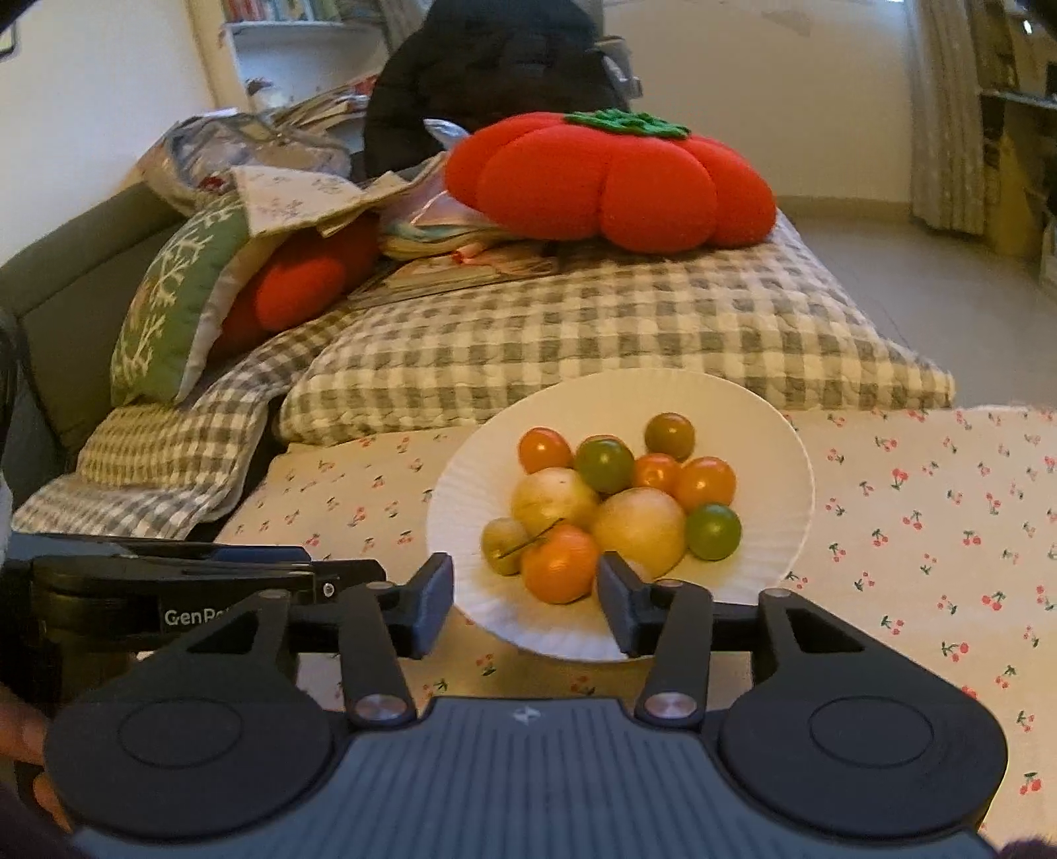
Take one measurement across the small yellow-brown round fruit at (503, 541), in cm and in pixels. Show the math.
Real size ≈ 2.8 cm
Opposite edges: (494, 571), (511, 518)
Size in the image = sqrt((511 - 494)^2 + (571 - 518)^2) = 56 px
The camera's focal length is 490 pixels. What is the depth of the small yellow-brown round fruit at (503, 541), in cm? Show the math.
Distance = focal length * real size / size in the image = 490 * 2.8 / 56 = 24.5 cm
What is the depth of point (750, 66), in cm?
142.1
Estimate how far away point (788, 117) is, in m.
1.510
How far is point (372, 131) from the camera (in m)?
0.923
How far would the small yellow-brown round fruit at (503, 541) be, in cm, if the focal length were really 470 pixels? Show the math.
Distance = focal length * real size / size in the image = 470 * 2.8 / 56 = 23.5 cm
